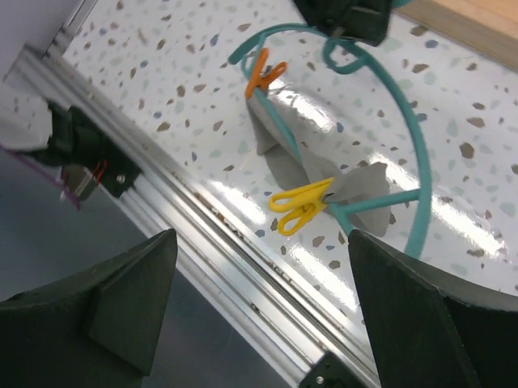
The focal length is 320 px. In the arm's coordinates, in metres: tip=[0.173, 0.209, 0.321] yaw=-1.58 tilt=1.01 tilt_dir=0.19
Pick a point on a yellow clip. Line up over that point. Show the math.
Yellow clip: at (301, 208)
Spot straight below the gripper: (332, 233)
Offset right in the picture: about 0.002 m
Offset up in the picture: about 0.019 m
Picture right, in the arm's axes = (cos(yaw), sin(yaw)) = (cos(-1.58), sin(-1.58)) = (-0.009, -1.000)
Picture up, in the arm's axes = (-sin(yaw), cos(yaw)) = (1.000, -0.009)
Move = offset right * picture right + offset up * picture up = 0.002 * (-0.009, -1.000) + 0.019 * (1.000, -0.009) = (0.019, -0.002) m
Target = tip + move = (0.173, 0.209) + (0.019, -0.002) = (0.192, 0.207) m
Distance to move = sqrt(0.019^2 + (-0.002)^2) = 0.019 m
Lined up before moving (within 0.02 m)? 0.019 < 0.02, so yes
